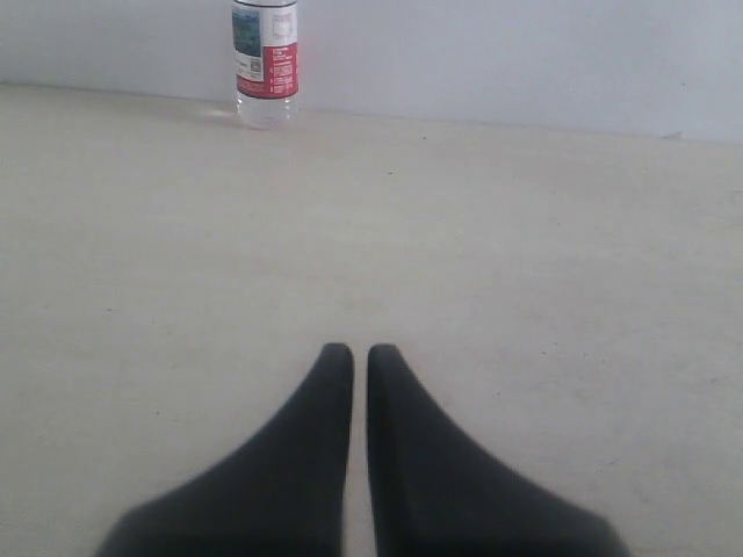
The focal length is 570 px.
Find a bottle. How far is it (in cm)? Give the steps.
Location: (264, 23)
Edges: (236, 64), (296, 63)
Apparent size = sqrt((296 - 236)**2 + (64 - 63)**2) = 60 px
Actual size ~ 6.0 cm
Distance = focal length * actual size / apparent size = 570 * 6.0 / 60 = 57.0 cm
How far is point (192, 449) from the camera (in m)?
0.298
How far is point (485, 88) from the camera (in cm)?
65.7
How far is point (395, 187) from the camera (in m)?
0.543
